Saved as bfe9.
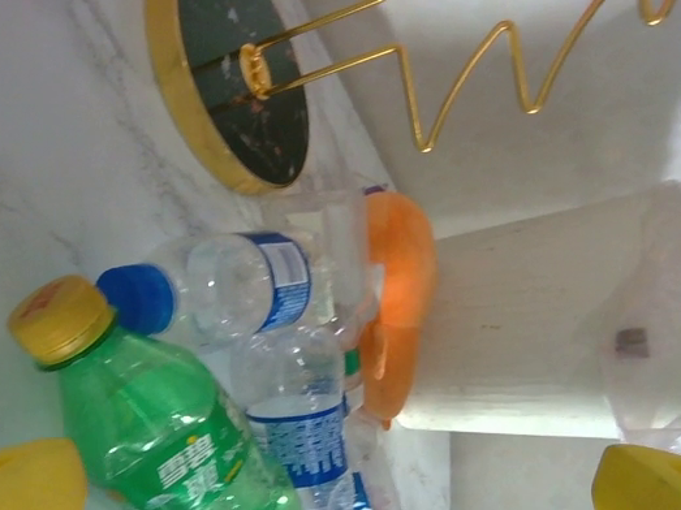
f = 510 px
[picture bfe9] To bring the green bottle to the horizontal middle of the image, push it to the right.
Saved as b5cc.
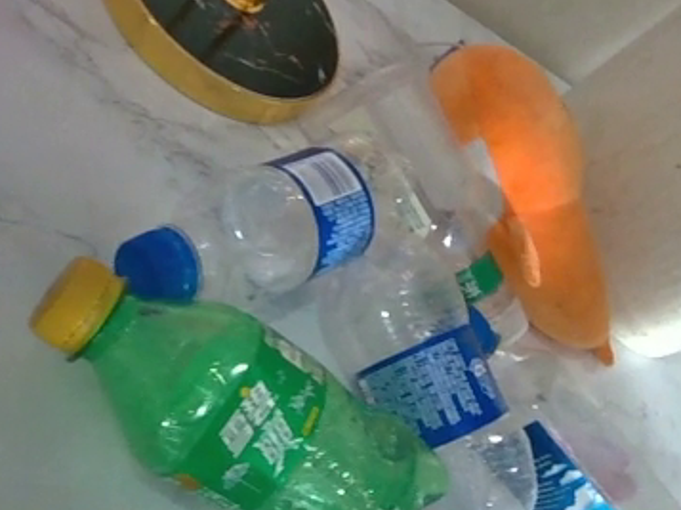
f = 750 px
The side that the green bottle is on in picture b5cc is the left.
